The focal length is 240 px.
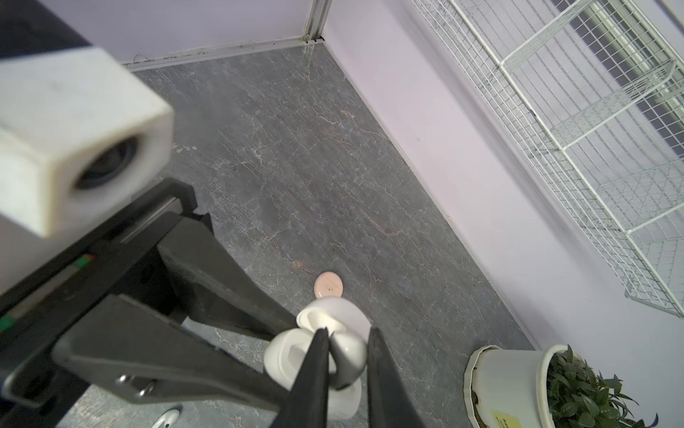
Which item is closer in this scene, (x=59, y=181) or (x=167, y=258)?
(x=59, y=181)

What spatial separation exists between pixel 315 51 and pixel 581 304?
78.5cm

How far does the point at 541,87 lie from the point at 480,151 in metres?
0.139

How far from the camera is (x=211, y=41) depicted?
19.51 inches

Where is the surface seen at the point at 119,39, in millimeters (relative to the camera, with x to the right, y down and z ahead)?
(-372, -260, 396)

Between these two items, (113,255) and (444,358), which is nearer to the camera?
(113,255)

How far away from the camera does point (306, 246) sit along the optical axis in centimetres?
42.5

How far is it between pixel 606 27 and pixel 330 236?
1.502 ft

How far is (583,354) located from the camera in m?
0.499

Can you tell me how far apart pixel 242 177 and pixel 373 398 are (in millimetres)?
412

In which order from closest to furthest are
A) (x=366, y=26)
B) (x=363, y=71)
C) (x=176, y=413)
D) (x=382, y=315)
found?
(x=176, y=413) → (x=382, y=315) → (x=366, y=26) → (x=363, y=71)

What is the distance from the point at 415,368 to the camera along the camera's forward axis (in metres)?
0.427

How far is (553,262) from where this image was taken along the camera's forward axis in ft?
1.555

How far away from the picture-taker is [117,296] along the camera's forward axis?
0.085m

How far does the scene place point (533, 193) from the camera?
45.5cm

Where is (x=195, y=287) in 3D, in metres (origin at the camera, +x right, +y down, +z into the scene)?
(-0.068, 0.034, 0.110)

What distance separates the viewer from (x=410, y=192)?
0.578 m

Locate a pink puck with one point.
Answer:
[328,290]
